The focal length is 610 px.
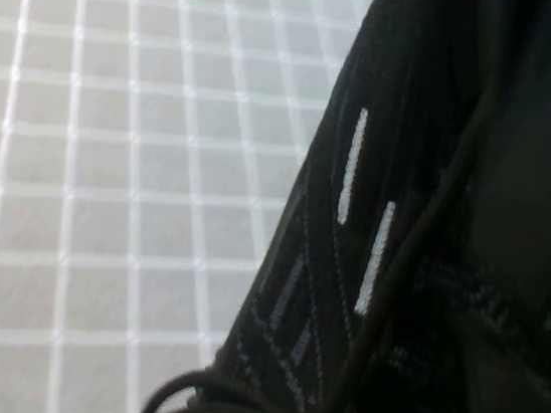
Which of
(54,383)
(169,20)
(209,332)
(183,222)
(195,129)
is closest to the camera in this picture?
(54,383)

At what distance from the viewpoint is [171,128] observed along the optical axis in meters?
0.419

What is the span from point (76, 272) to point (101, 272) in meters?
0.013

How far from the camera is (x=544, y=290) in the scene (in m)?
0.092

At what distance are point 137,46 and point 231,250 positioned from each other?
7.12 inches

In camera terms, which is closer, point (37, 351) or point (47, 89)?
point (37, 351)

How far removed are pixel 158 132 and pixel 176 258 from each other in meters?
0.098

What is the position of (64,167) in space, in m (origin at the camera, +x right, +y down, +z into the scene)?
(-0.131, -0.024, 0.381)

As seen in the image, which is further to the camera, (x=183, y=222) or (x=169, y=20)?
(x=169, y=20)

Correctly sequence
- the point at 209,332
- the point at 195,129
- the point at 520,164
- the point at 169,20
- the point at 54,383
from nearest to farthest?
the point at 520,164 → the point at 54,383 → the point at 209,332 → the point at 195,129 → the point at 169,20

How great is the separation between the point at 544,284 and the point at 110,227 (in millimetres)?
307

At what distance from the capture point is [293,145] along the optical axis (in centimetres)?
43.8

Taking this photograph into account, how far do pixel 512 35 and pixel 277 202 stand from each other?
316 millimetres

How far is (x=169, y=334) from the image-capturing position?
1.108ft

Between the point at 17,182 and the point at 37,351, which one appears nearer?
the point at 37,351

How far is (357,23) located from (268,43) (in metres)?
0.090

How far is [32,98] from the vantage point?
40.4 centimetres

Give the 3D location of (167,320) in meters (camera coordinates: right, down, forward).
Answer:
(-0.061, 0.064, 0.342)

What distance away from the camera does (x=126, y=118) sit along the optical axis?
414 mm

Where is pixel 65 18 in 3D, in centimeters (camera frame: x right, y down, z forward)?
(-15.3, -13.7, 45.3)

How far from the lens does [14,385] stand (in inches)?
11.95

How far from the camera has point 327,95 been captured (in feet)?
1.554

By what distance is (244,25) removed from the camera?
49.6 cm
